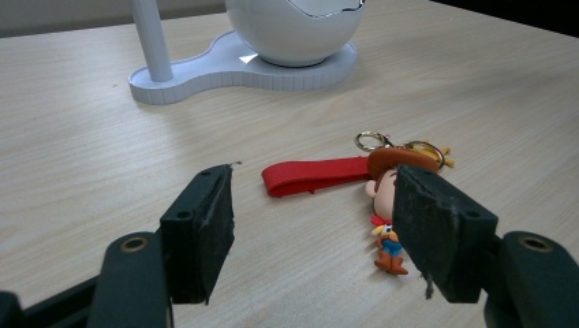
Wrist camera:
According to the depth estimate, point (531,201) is 19.3 cm from the camera.
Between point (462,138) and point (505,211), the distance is 7.7 cm.
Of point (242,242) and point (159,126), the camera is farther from point (159,126).
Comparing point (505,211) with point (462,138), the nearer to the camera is point (505,211).
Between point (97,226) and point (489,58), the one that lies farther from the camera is point (489,58).
